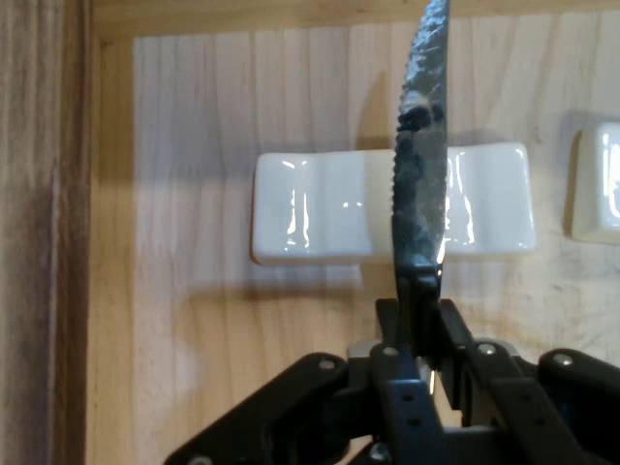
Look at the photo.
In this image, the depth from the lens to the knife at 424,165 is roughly 17.2 cm.
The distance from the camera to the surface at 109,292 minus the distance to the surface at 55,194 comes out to 10.8 cm.
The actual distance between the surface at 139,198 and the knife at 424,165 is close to 13.2 cm.
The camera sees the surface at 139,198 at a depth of 25.0 cm.
